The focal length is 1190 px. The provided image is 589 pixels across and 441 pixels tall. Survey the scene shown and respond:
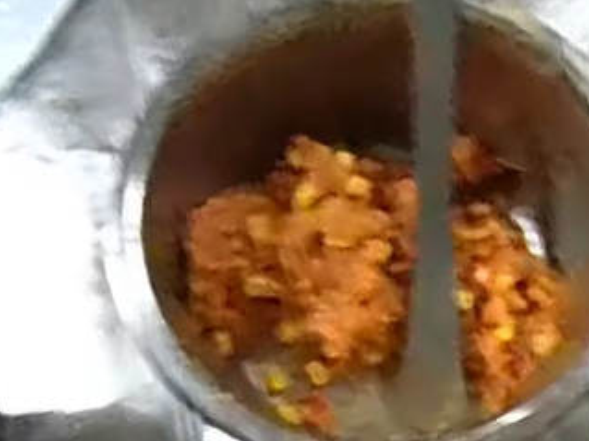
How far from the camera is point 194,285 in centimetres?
50.7

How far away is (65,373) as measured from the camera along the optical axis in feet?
1.86

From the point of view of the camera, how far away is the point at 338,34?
0.50 metres

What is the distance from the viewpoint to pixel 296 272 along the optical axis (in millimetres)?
512

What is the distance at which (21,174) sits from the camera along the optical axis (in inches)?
23.37

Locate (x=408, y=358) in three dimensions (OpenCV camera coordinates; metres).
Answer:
(0.051, 0.061, 0.523)

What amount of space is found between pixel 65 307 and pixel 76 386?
0.04 meters

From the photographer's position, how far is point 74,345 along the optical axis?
1.876 feet

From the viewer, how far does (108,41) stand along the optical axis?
60.9 cm

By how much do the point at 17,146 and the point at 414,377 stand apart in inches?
8.92

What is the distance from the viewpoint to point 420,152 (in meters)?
0.51

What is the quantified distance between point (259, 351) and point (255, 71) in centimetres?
12.4

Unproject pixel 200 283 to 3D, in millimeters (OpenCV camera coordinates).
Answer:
(-40, 27, 508)

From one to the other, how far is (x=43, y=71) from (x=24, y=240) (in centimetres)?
8.6

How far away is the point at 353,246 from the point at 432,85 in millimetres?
76

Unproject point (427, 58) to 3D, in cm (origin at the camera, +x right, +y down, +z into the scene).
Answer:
(5.6, -6.8, 50.5)

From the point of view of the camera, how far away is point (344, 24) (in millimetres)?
500
